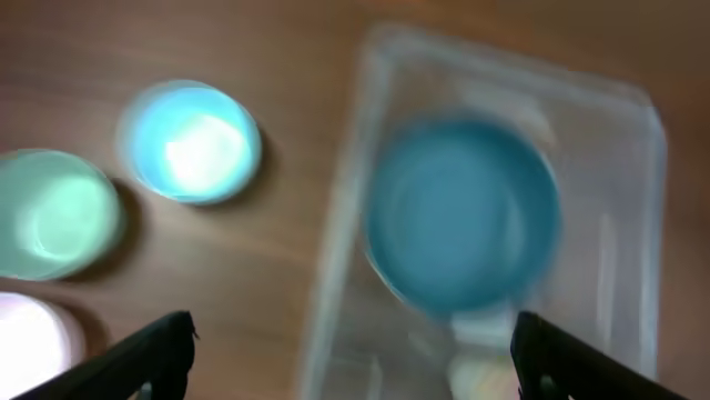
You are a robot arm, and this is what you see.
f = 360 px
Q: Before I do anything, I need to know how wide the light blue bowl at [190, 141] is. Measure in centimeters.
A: 16.1 cm
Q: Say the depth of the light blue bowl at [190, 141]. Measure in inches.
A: 15.9 in
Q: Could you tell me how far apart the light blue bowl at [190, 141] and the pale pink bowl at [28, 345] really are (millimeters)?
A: 251 mm
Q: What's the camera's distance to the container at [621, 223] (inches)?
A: 18.0 in
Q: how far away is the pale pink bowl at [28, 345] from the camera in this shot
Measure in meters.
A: 0.347 m
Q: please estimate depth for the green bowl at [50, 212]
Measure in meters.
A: 0.372 m
